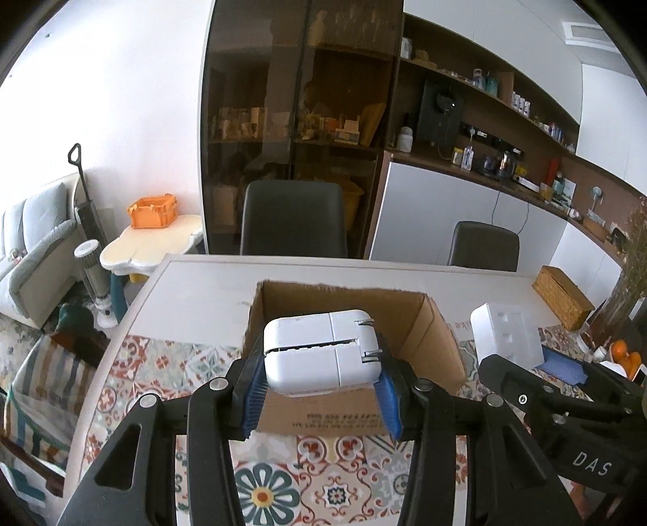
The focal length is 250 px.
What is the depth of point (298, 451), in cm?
26.7
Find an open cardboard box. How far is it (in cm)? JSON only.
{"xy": [440, 344], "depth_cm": 27.6}
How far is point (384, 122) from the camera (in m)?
0.935
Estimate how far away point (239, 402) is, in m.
0.067
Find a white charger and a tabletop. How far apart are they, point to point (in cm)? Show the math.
White charger: pixel (321, 354), depth ≈ 8.7 cm
Tabletop: pixel (201, 299), depth ≈ 48.2 cm
Gap across the image ≈ 25.3 cm
Depth gap = 48.2 − 8.7 = 39.5 cm
Straight-line distance = √(gap across the image² + depth gap²) = √(25.3² + 39.5²) = 46.9 cm
